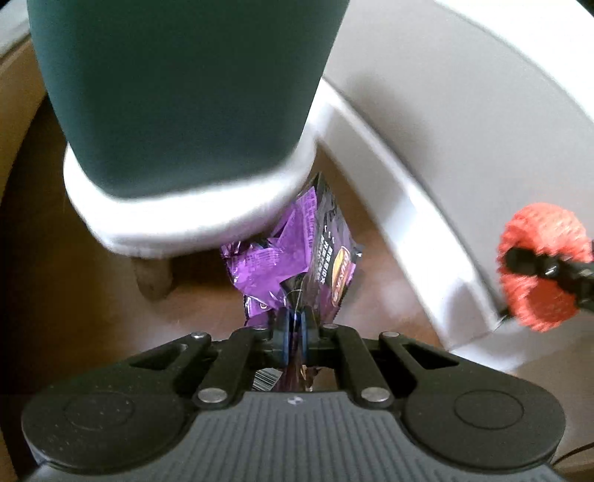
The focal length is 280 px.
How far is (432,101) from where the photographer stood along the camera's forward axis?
11.31 inches

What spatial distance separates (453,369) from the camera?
61 mm

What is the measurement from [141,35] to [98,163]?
81 millimetres

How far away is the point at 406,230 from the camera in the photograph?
395mm

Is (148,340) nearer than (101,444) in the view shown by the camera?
No

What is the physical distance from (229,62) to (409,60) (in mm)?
311

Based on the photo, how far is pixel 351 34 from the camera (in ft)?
1.17

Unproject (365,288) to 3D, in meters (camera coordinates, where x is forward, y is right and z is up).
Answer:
(0.383, 0.105, -0.063)

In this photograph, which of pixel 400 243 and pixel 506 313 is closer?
pixel 506 313

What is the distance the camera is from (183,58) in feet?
0.30

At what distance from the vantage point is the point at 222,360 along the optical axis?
0.07 m

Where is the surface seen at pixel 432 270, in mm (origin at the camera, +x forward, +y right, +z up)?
(369, 206, -37)

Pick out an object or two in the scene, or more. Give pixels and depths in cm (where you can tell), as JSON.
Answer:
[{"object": "white round stool", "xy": [178, 226]}, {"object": "wooden floor", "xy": [208, 297], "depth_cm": 33.8}, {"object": "dark green bin", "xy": [185, 93], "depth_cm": 10.9}, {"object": "purple chip bag", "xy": [297, 260]}]

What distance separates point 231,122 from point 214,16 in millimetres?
64

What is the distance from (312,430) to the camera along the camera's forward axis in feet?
0.15

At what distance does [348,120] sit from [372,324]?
0.33m

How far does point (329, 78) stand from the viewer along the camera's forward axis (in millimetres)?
452

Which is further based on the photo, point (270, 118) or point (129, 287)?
point (129, 287)
